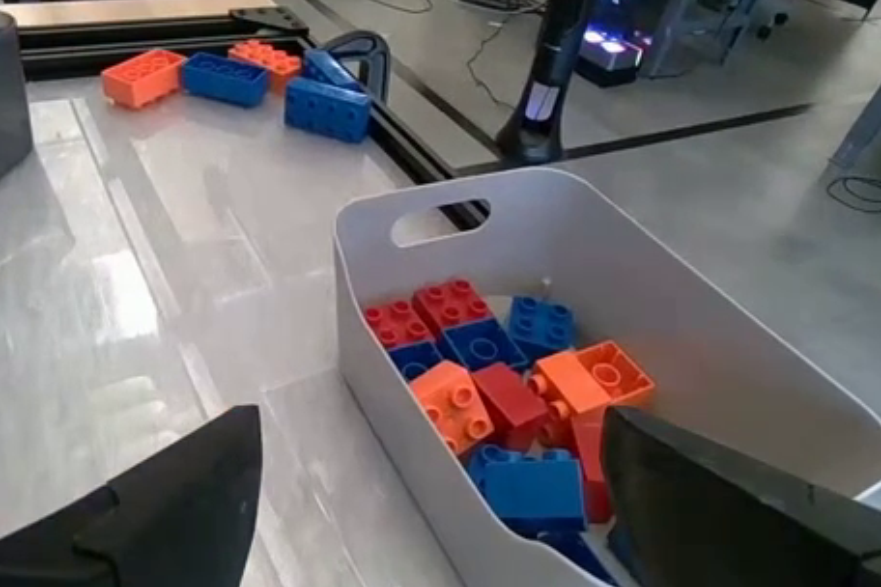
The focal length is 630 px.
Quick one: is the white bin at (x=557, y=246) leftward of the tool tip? nope
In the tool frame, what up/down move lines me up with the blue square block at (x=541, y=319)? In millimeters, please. 50 down
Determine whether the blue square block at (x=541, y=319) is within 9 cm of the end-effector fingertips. nope
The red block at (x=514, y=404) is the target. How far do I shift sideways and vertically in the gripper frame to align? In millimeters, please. 52 to the right, 65 down
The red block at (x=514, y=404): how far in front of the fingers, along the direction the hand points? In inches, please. 5.6
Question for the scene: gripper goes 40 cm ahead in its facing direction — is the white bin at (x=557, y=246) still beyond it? nope
